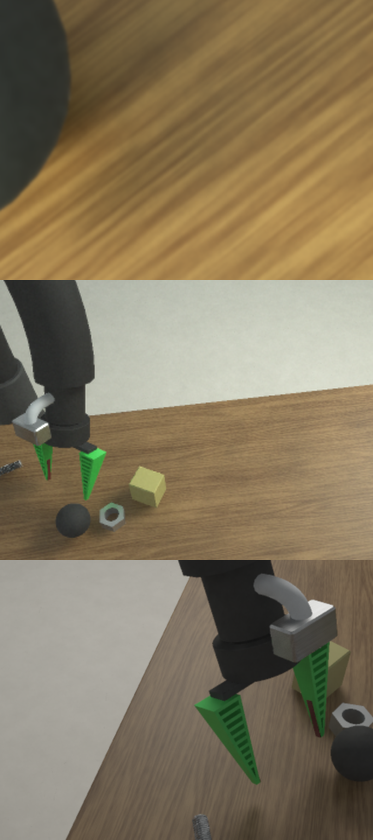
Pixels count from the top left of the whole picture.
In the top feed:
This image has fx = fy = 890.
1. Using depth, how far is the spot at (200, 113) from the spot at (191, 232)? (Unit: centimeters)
About 1.8 cm.
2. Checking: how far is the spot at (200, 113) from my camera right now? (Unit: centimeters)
About 13.6 cm.
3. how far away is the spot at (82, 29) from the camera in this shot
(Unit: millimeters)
About 142 mm.
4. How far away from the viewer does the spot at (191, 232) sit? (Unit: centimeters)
About 13.3 cm.
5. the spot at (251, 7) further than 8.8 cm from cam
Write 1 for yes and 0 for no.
1
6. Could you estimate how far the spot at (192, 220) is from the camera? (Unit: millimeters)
About 133 mm.
